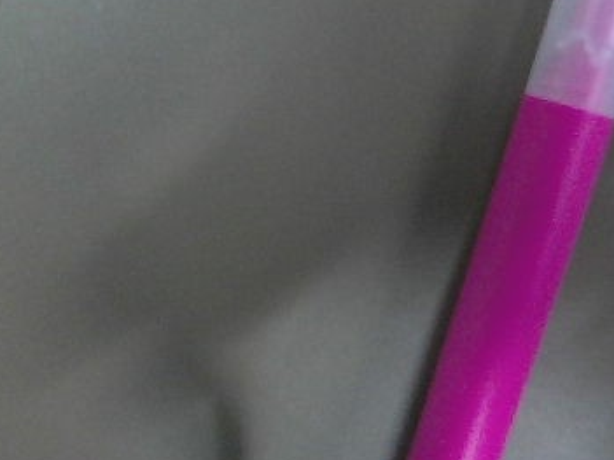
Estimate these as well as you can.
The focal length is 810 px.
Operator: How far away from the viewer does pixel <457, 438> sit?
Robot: approx. 0.135 meters
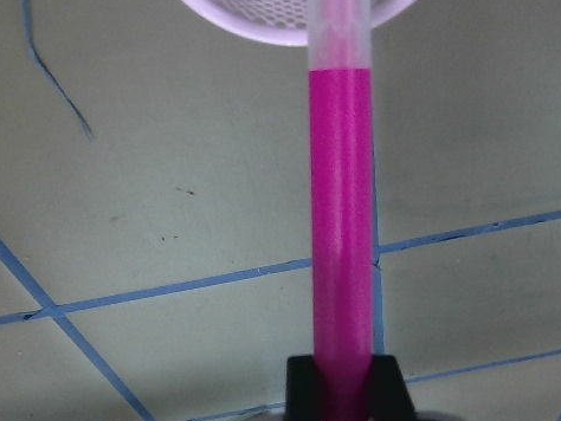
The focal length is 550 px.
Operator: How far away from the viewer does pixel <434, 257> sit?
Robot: approx. 0.419 meters
